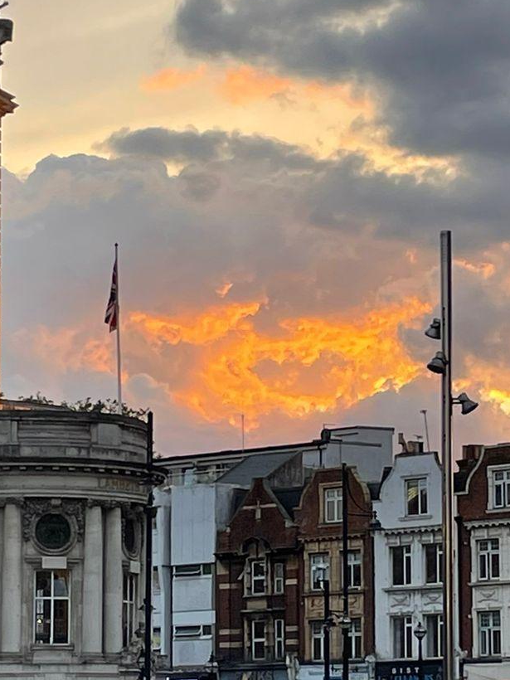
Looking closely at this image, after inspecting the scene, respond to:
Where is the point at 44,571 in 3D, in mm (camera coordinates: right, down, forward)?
(-7564, 8317, 78408)

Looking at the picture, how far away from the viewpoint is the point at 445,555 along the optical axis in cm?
4382

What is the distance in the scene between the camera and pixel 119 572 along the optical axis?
261ft

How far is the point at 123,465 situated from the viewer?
79.4 metres

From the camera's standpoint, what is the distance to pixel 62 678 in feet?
253

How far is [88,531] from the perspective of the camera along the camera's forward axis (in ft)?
258

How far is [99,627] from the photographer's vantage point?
7846 centimetres

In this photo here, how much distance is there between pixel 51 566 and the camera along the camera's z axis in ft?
257

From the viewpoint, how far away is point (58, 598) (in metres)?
78.5

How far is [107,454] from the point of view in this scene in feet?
260
